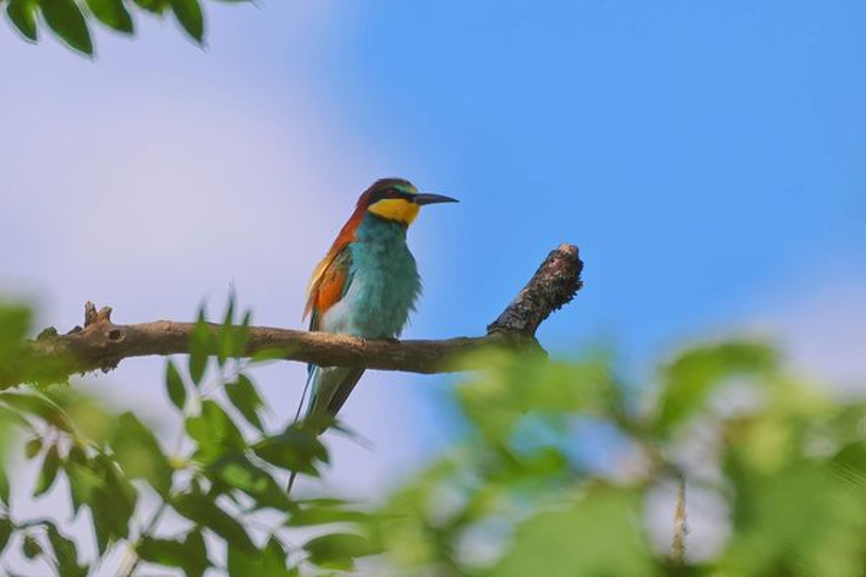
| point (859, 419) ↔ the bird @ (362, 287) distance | 79.6 centimetres |
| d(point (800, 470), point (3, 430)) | 24.9 centimetres |
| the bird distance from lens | 131.7 centimetres |
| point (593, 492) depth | 54.0 centimetres |
